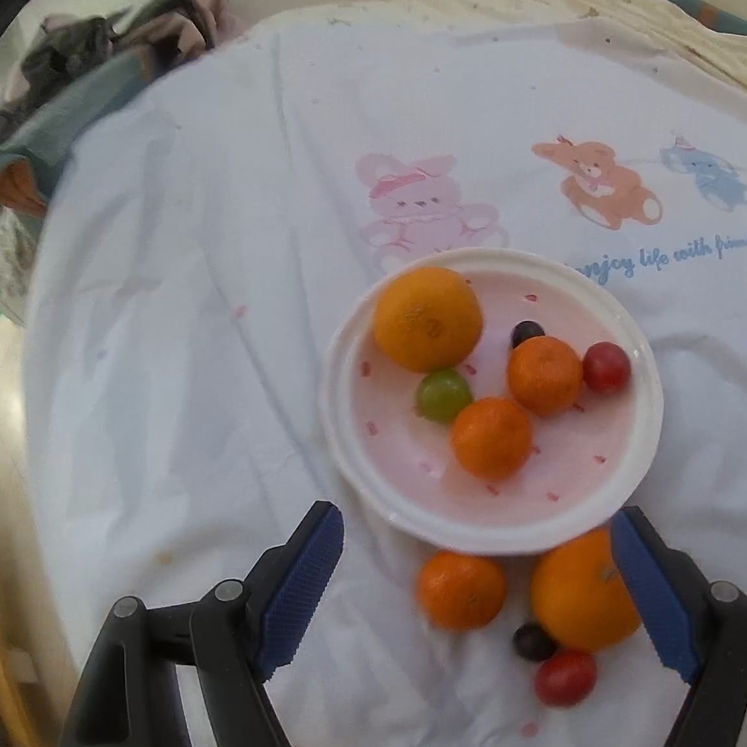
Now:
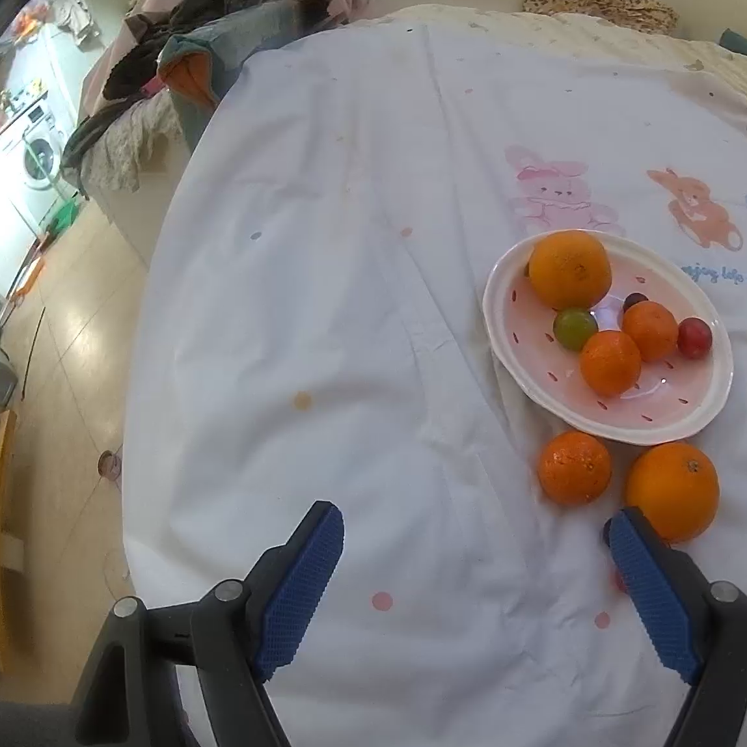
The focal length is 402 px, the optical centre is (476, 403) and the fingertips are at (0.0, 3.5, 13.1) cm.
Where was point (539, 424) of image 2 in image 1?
[413, 541]
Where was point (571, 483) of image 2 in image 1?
[456, 613]
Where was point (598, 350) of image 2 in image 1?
[470, 431]
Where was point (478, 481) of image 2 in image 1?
[354, 621]
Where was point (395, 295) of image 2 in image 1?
[233, 402]
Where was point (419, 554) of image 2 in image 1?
[311, 705]
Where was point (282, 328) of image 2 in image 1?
[132, 472]
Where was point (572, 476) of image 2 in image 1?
[456, 607]
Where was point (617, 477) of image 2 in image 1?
[519, 585]
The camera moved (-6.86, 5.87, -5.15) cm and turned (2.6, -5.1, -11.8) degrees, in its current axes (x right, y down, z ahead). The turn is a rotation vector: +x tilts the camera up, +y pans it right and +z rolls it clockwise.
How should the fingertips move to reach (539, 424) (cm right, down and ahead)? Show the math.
Match in image 1: (413, 541)
Lens distortion: small
Without the rotation = (413, 541) rotated by (-2.6, 5.1, 11.8) degrees = (420, 547)
Parallax in y = 547 − 424 = 123 px
Pixels from centre = 547 − 403 = 144 px
Depth = (focal length × move down − pixels from centre × move ahead) ÷ parallax = (402 × 5.87 − 144 × (-5.15)) ÷ 123 = (2359.74 − (-741.6)) ÷ 123 = 3101.34 ÷ 123 = 25.2 cm
Right of the camera = (x − centre x) × depth ÷ focal length = (539 − 476) × 25.2 ÷ 402 = 3.9 cm
Down from the camera = (y − centre y) × depth ÷ focal length = (424 − 403) × 25.2 ÷ 402 = 1.3 cm
Offset = (right, down, depth) − fingertips = (3.9, 1.3, 25.2) − (0.0, 3.5, 13.1) = (3.9, -2.2, 12.1) cm
Between the fingers? no
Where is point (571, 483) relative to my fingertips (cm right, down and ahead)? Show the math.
Match in image 1: (456, 613)
Lens distortion: too large to triangulate
Estimated depth ≈ 21.5 cm
Right of the camera ≈ 5.3 cm
Down from the camera ≈ 4.4 cm
Offset = (right, down, depth) − fingertips = (5.3, 4.4, 21.5) − (0.0, 3.5, 13.1) = (5.3, 0.9, 8.4) cm
Between the fingers? no
